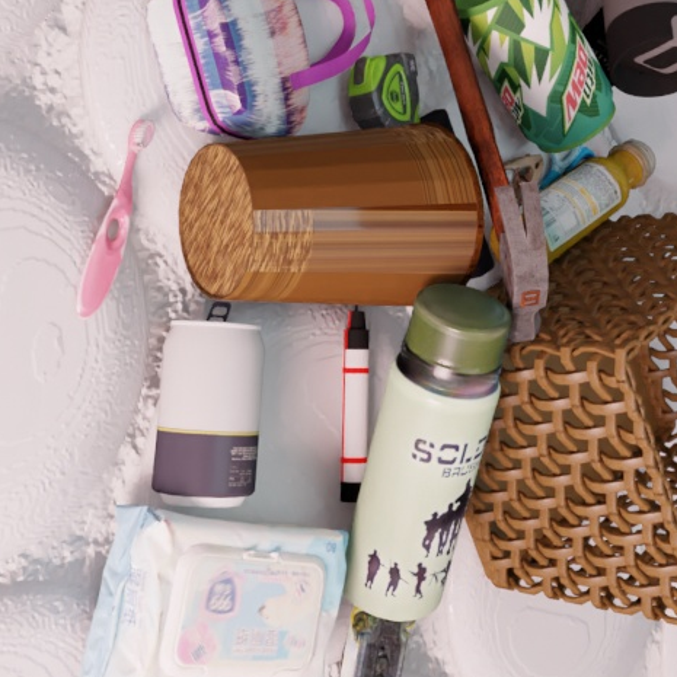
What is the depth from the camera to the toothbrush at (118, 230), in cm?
84.2
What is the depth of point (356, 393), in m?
0.957
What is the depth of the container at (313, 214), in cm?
89.5
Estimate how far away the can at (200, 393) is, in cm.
85.4
